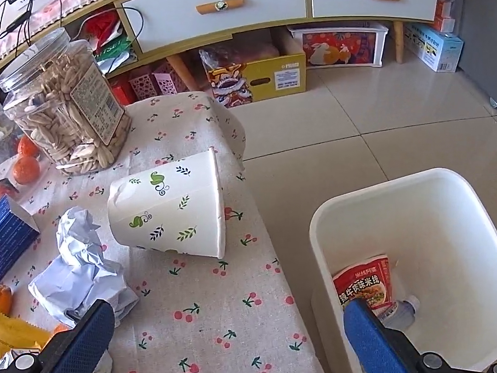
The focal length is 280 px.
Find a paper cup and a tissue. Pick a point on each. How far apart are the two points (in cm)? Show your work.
Paper cup: at (167, 207), depth ≈ 18.9 cm
Tissue: at (78, 277), depth ≈ 18.2 cm
Offset across the image ≈ 8.4 cm
Depth offset = 18.9 - 18.2 = 0.7 cm
Total distance = √(offset across the image² + depth offset²) = √(8.4² + 0.7²) = 8.4 cm
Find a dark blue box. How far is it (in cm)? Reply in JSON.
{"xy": [7, 232], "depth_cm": 22.0}
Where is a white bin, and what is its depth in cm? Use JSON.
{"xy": [428, 219], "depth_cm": 32.6}
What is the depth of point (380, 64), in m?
0.780
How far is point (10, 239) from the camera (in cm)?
22.9
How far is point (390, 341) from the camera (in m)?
0.073
